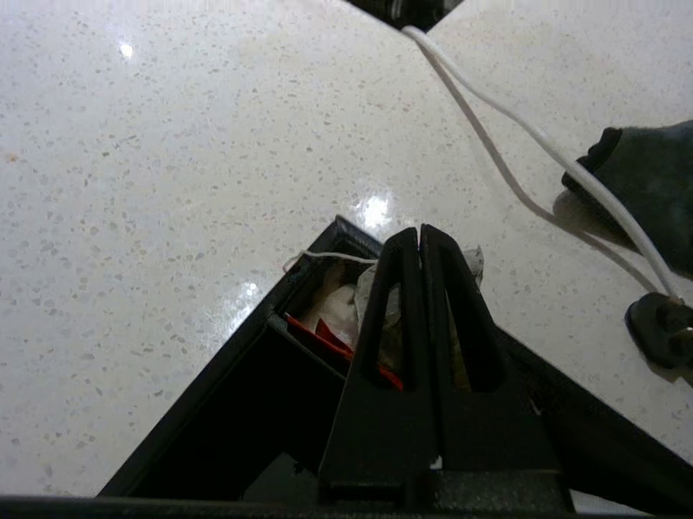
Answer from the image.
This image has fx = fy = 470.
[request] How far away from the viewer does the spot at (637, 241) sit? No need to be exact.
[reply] about 10 in
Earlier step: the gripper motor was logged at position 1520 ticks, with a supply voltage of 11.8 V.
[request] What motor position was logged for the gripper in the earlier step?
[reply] The gripper motor was logged at position 1520 ticks.
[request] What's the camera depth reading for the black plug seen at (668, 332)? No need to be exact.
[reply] about 9 in
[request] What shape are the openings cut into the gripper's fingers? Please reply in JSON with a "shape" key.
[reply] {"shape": "elongated, tapering slot"}
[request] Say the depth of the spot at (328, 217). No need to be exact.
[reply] about 11 in
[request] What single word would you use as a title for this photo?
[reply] Gripper
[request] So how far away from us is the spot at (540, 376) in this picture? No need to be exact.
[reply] about 5 in
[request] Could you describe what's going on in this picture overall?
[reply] A black two-fingered gripper reaches over a dark open container holding some crumpled whitish material and something red. The container sits on a pale speckled surface. To the right, a white cable runs down to a black object beside a dark, fabric-like item.
